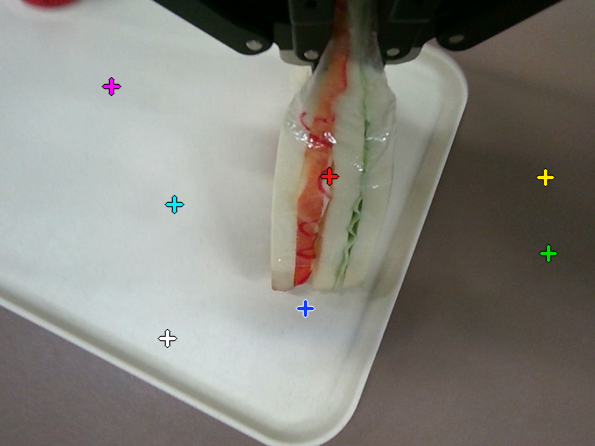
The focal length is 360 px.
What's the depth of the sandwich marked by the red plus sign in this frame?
147 millimeters.

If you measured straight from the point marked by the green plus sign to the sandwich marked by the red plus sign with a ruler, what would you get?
172 millimeters.

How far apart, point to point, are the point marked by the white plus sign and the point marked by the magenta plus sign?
162 millimeters.

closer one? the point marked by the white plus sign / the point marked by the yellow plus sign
The point marked by the white plus sign.

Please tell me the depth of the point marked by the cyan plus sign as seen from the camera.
211 millimeters.

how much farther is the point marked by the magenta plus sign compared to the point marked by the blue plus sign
31 millimeters.

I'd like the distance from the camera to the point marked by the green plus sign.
228 millimeters.

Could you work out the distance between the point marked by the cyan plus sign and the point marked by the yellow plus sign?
245 millimeters.

